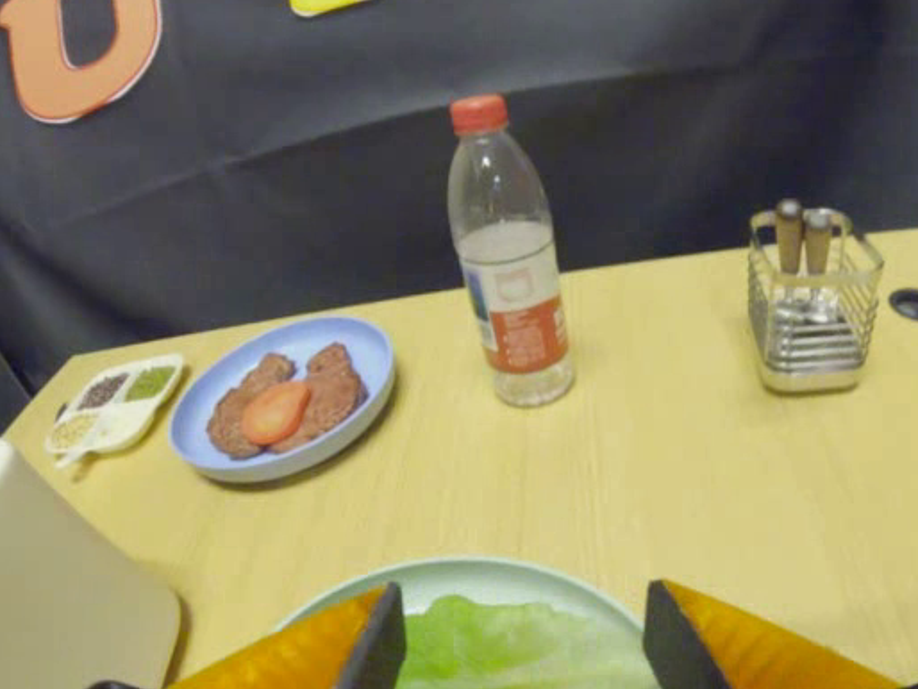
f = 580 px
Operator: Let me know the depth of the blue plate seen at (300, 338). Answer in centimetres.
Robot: That's 55.0 cm.
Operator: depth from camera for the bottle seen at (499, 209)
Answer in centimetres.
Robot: Roughly 34.2 cm from the viewpoint.
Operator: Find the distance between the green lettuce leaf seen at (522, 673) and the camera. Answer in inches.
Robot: Estimated at 8.4 in.
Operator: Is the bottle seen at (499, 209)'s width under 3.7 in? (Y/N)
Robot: Y
